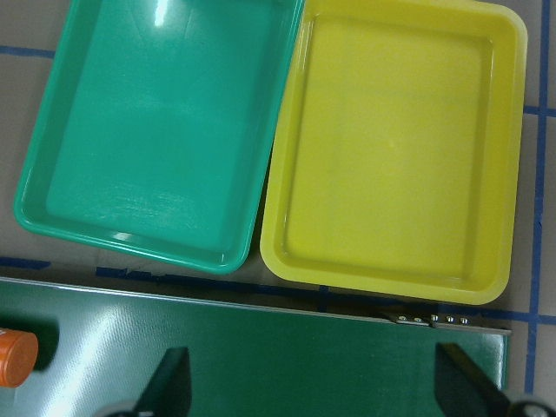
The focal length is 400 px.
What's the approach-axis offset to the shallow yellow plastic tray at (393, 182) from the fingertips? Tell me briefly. Around 29.9 cm forward.
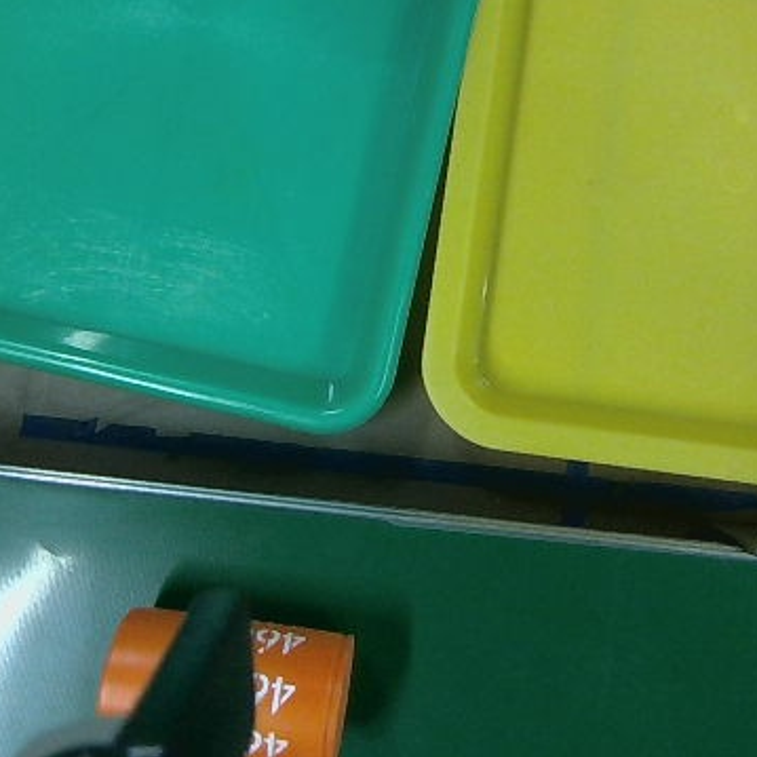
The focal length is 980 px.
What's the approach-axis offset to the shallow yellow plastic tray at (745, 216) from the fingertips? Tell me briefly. Around 29.6 cm forward.
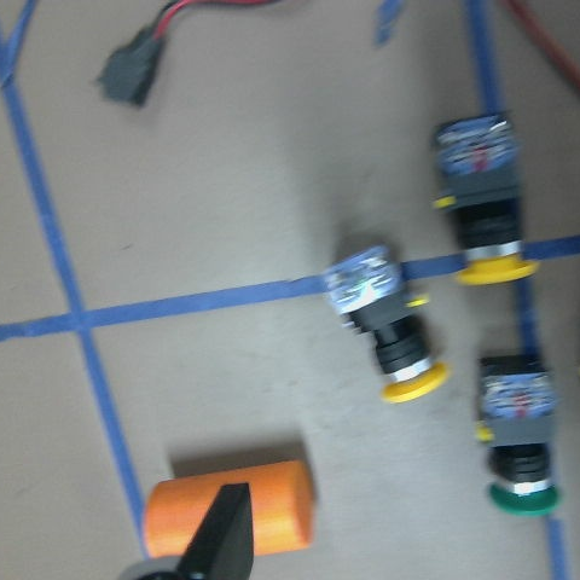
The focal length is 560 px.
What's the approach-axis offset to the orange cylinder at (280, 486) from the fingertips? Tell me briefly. Around 12.3 cm forward.
